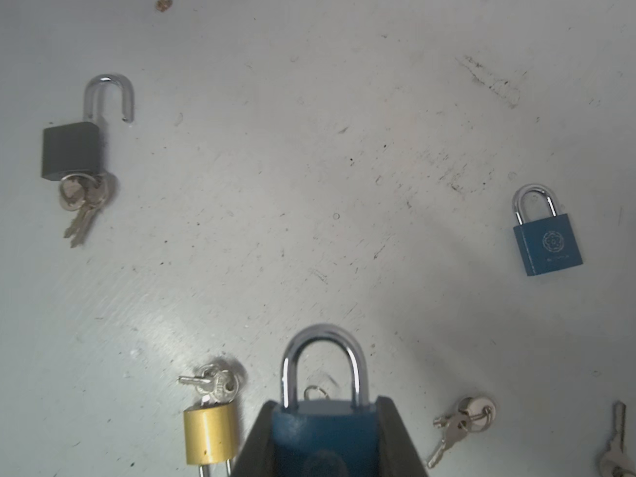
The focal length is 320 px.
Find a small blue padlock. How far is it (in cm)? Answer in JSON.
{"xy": [546, 239], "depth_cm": 15.7}
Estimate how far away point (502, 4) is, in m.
0.187
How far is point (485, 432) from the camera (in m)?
0.157
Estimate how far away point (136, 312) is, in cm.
18.6
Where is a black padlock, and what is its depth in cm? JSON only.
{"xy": [71, 154], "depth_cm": 19.3}
